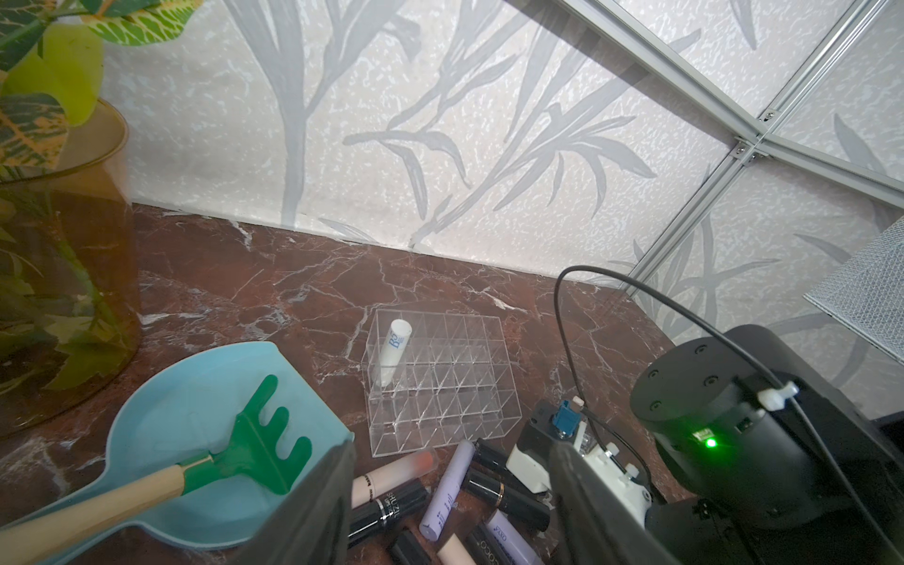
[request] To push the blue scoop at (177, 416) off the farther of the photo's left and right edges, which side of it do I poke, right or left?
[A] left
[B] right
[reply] A
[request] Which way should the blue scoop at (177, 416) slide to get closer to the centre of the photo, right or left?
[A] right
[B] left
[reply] A
